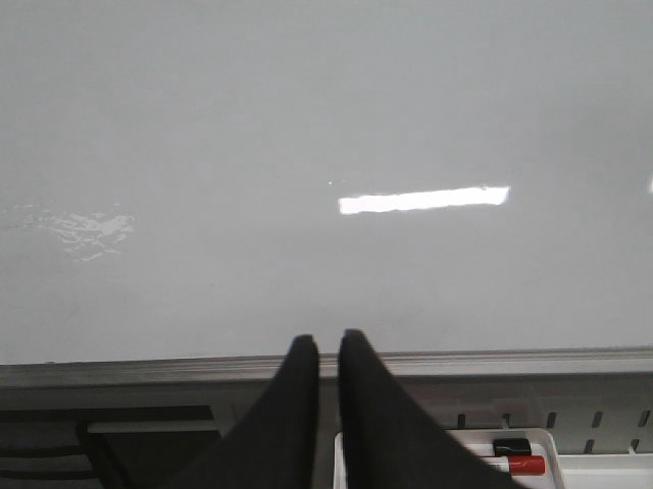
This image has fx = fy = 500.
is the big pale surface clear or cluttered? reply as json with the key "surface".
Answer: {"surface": "clear"}
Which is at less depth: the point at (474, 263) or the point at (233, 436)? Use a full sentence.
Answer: Looking at the point at (474, 263) and the point at (233, 436), what sits nearer the lens is the point at (233, 436).
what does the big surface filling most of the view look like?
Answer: smooth, pale grey and slightly glossy
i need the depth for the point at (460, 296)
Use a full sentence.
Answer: The point at (460, 296) has a depth from the camera of 36.6 cm.
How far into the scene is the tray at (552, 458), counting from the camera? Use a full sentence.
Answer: The depth of the tray at (552, 458) is 44.4 cm.
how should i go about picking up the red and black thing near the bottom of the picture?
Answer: grip it gently around its body and lift it straight up so it clears the white rim around it.
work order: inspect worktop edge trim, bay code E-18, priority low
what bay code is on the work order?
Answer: the bay code is E-18.
